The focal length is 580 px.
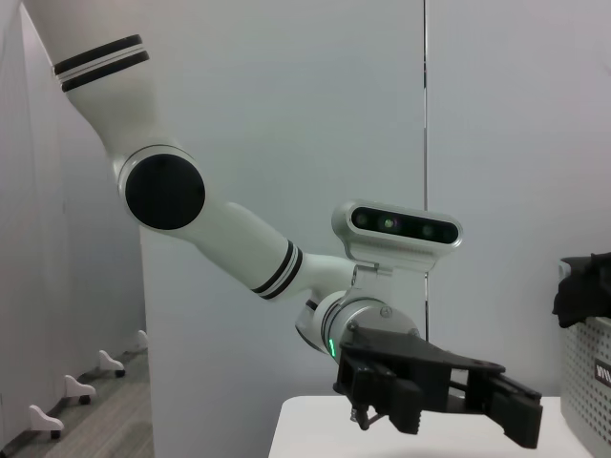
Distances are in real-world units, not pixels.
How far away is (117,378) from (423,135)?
2.675 metres

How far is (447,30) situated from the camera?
76.7 centimetres

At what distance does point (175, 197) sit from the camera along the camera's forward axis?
43.2cm

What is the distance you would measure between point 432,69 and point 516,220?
0.236 m

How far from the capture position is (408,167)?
0.797m

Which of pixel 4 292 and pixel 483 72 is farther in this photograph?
pixel 4 292

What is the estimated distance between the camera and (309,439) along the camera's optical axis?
68.2 cm

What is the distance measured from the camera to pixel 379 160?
0.798m

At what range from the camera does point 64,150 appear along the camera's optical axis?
106.76 inches

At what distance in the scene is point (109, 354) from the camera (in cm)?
318.1

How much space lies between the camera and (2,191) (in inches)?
86.93

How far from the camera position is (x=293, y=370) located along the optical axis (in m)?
0.843

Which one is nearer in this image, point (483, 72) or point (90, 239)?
point (483, 72)

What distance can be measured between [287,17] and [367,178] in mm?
240

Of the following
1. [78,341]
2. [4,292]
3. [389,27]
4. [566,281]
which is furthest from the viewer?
[78,341]

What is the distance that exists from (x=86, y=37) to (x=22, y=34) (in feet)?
7.422

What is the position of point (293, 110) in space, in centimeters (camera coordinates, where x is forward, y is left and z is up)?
(79.4, 2.5, 16.6)

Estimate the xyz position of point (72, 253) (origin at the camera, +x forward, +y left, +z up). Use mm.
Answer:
(2772, 1140, -106)

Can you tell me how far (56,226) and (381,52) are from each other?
2.258 metres

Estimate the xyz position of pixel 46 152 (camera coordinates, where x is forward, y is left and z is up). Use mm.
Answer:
(2555, 1162, 345)

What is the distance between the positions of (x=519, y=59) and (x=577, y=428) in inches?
18.19

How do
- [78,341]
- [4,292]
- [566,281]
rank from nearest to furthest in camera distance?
1. [566,281]
2. [4,292]
3. [78,341]

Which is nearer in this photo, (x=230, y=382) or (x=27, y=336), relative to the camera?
(x=230, y=382)
